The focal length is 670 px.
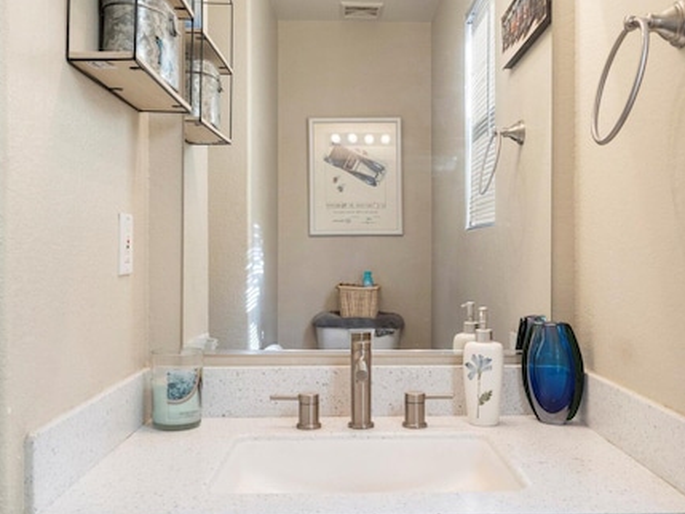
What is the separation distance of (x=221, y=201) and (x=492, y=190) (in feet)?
1.90

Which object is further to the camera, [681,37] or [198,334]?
[198,334]

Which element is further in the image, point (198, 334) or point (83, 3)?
point (198, 334)

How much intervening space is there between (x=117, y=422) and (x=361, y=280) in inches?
21.9

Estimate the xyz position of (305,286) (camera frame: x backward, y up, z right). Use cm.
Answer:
(-143, -6, -8)

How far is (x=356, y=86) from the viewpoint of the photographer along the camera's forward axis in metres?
1.44

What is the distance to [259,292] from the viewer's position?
1.41 meters

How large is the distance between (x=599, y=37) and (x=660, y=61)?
0.26 m

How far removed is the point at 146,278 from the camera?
136 centimetres

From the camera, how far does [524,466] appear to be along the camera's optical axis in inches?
41.1

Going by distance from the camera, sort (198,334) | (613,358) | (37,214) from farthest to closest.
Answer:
(198,334) → (613,358) → (37,214)

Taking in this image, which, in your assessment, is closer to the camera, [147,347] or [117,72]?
[117,72]

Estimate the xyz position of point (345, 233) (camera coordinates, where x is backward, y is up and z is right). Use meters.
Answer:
(-1.44, 0.05, 0.01)

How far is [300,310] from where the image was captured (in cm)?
143

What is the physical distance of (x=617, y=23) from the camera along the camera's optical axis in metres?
1.14

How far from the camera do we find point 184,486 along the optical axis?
98 cm

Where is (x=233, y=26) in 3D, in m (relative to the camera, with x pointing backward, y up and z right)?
(-1.42, 0.49, -0.23)

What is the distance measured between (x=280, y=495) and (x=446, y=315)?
607mm

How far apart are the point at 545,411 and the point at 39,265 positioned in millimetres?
933

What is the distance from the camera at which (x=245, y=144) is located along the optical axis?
141 cm

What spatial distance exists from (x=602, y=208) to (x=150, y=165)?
88 cm

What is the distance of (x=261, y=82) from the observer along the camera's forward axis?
1428 mm

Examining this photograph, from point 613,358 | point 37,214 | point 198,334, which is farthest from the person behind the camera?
point 198,334
